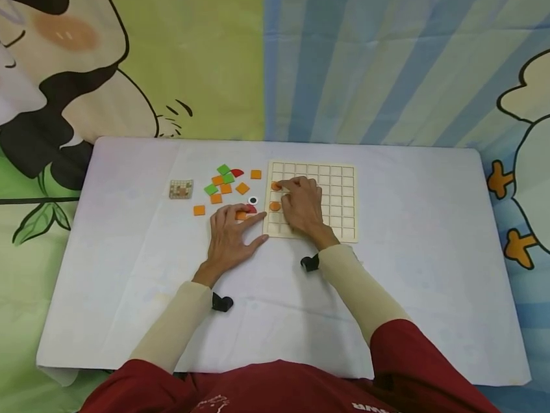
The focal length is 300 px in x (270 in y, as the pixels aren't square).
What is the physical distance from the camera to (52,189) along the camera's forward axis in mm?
655

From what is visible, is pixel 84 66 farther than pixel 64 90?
No

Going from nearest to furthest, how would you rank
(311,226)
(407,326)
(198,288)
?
(407,326), (198,288), (311,226)

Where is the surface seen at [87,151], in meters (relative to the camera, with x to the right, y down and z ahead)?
(-0.467, -0.151, 0.743)

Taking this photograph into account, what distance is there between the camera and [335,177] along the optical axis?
0.764 m

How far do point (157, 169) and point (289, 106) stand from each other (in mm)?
363

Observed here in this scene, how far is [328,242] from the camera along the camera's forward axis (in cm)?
58.7

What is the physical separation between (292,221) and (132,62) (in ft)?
1.486

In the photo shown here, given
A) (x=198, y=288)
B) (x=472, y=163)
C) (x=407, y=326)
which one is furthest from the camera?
(x=472, y=163)

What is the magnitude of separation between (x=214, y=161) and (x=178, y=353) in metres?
0.488

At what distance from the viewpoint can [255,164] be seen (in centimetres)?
77.0

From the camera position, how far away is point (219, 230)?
2.151ft

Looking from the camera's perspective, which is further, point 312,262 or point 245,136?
point 245,136

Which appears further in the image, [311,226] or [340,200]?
[340,200]

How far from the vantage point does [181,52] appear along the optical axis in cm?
52.8

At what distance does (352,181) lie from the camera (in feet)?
2.489

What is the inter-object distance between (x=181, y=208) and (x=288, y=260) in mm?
288

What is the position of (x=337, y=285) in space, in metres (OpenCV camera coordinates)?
(0.108, 0.151, 0.526)

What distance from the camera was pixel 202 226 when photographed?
70.9cm

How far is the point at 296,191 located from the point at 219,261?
0.767 feet

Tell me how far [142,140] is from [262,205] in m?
0.368

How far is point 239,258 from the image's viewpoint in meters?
0.646

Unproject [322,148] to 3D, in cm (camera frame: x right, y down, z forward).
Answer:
(12.3, -16.6, 79.6)
